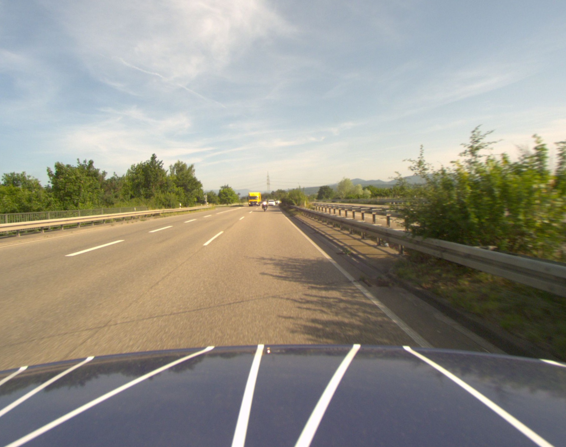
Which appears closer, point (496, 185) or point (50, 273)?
point (496, 185)

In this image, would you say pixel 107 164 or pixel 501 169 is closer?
pixel 501 169

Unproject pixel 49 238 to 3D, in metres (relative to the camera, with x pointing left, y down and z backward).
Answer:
(10.82, 0.70, -12.29)

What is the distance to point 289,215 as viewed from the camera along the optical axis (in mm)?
26113

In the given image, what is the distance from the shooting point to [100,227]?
54.8ft

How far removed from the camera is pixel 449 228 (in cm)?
495

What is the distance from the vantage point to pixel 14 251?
934 cm

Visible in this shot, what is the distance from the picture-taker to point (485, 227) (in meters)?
4.23

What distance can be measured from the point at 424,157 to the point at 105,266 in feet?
26.2

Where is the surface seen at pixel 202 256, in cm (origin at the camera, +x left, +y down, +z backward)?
(245, 97, -828)

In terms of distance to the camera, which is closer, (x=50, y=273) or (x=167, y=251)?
(x=50, y=273)

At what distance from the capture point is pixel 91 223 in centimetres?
1812

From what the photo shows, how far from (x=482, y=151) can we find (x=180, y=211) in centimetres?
3343

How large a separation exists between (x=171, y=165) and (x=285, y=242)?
56.2m

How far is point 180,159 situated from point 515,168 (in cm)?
6458

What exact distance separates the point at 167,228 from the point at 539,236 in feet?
53.6

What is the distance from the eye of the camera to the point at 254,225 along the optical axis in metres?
17.7

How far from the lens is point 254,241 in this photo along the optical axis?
36.3ft

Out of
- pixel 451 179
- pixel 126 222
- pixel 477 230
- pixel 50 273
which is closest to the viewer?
pixel 477 230

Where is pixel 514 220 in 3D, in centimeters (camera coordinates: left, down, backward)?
(-311, -6, -414)

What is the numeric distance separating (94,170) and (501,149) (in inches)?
1405

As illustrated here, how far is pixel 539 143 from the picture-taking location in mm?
4197

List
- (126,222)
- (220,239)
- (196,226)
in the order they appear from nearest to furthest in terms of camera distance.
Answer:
(220,239) < (196,226) < (126,222)
